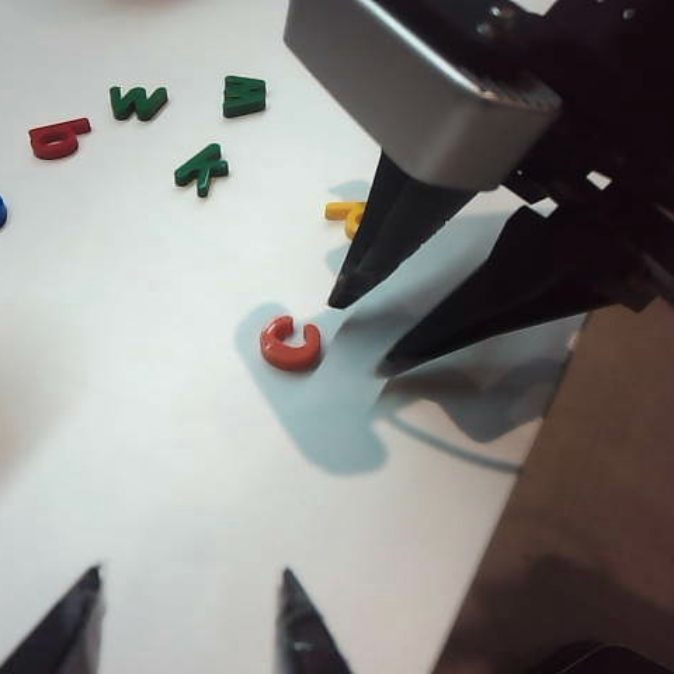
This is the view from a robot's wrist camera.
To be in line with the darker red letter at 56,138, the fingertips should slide 10 centimetres left.
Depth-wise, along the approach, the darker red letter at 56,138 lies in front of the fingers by 28 centimetres.
